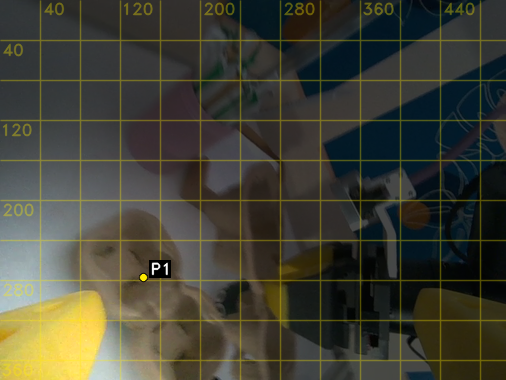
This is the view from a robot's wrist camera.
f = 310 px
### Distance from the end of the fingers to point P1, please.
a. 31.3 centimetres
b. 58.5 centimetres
a. 31.3 centimetres

